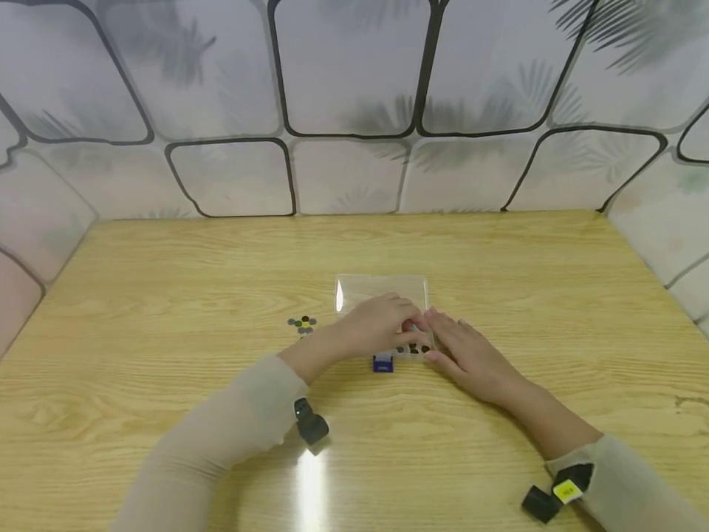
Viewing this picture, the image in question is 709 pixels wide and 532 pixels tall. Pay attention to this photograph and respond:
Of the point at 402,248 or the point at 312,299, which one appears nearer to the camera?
the point at 312,299

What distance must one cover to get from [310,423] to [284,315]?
0.19 meters

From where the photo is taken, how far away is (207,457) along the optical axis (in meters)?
0.31

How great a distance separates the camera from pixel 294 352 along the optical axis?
38.0 cm

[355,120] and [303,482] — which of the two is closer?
[303,482]

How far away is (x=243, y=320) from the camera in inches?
20.54

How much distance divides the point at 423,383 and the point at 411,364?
0.03 meters

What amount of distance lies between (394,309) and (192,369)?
0.942 feet

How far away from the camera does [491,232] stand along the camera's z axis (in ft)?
2.19

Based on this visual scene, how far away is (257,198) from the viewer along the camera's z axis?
63.8 centimetres

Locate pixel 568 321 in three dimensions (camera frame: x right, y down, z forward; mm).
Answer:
(305, 89, 538)

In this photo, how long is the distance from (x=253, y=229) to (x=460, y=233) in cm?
38.7

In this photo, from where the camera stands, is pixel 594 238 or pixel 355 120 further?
pixel 594 238

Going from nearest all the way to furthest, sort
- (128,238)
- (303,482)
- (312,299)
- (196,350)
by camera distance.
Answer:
1. (303,482)
2. (196,350)
3. (312,299)
4. (128,238)

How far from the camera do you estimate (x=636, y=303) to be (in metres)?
0.57

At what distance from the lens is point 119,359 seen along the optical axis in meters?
0.47

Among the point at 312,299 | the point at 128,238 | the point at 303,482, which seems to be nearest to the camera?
the point at 303,482

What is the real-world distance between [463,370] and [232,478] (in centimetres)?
30.2

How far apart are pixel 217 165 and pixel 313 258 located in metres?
0.23

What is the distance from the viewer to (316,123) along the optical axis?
52.0 cm

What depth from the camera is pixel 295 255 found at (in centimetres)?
61.6

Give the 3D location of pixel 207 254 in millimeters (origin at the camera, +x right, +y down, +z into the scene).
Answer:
(-261, -24, 609)

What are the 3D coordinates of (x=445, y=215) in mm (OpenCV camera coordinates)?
(174, -108, 700)
